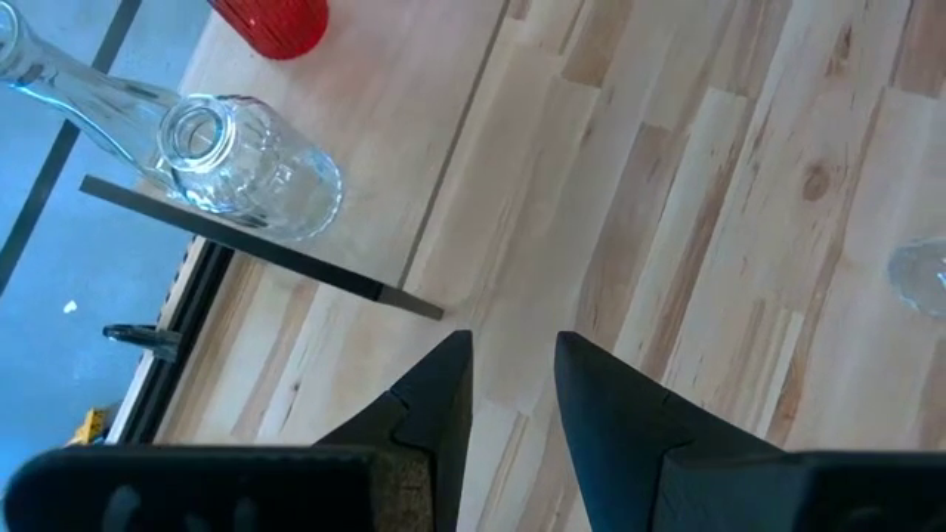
(1) In the picture from the camera on the wrist, what's the up/down difference between the black metal bar at pixel (96, 186) and the gripper's direction line? Reply in plain English.
Solution: The gripper-frame vertical offset from the gripper line to the black metal bar at pixel (96, 186) comes out to 0.6 centimeters up.
(2) Next target the ribbed red vase at pixel (281, 24): what gripper-frame move gets the fingertips there? Reply in plain English.
Solution: Using the gripper's own axes, the move from the fingertips to the ribbed red vase at pixel (281, 24) is 13.0 centimeters left, 9.7 centimeters up and 22.6 centimeters forward.
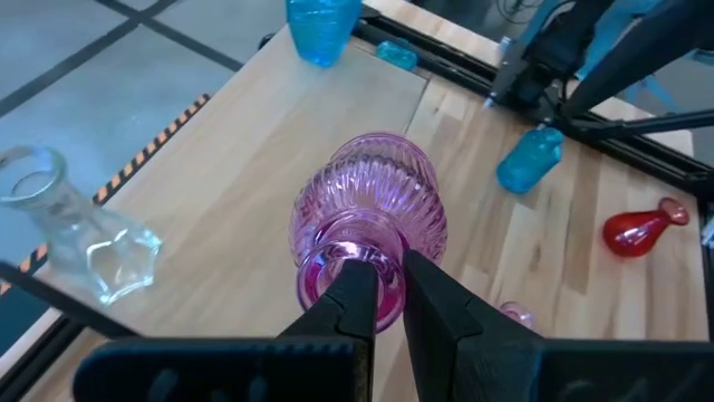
(3) In the picture from the camera on the wrist, what's the up/down difference between the pink vase at pixel (368, 212) and the gripper's direction line? Reply in plain English.
Solution: The gripper-frame vertical offset from the gripper line to the pink vase at pixel (368, 212) comes out to 1.2 centimeters up.
